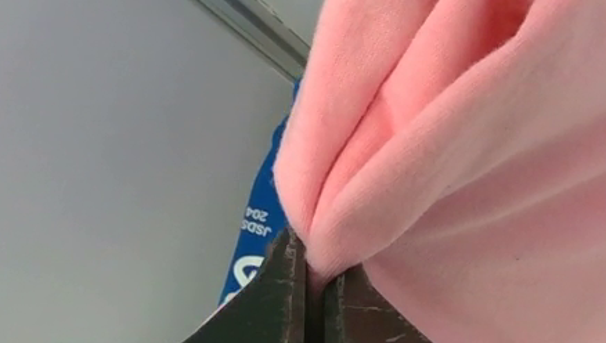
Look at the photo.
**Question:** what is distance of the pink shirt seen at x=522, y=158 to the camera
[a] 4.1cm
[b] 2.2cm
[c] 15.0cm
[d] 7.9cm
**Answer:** [c] 15.0cm

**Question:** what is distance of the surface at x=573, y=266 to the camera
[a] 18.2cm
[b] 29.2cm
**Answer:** [a] 18.2cm

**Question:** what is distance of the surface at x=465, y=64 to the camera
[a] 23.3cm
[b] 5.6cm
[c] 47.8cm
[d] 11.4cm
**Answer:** [d] 11.4cm

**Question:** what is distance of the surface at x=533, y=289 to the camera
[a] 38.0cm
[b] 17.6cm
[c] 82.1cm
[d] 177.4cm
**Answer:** [b] 17.6cm

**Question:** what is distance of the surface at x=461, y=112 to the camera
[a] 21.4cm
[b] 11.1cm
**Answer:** [b] 11.1cm

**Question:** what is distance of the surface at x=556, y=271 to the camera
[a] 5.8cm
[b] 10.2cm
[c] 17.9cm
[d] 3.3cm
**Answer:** [c] 17.9cm

